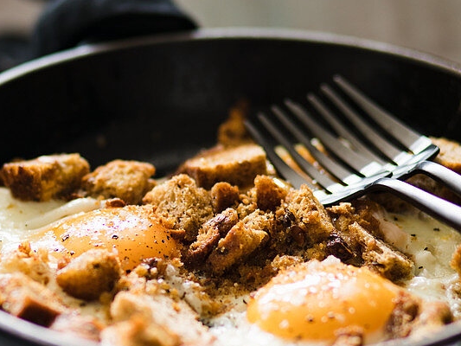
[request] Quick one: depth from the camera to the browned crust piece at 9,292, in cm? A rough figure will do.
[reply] Estimated at 43 cm.
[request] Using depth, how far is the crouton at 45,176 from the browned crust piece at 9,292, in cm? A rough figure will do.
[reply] roughly 8 cm
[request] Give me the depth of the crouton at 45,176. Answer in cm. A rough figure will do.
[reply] The crouton at 45,176 sits about 49 cm away.
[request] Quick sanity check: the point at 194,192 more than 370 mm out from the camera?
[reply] yes
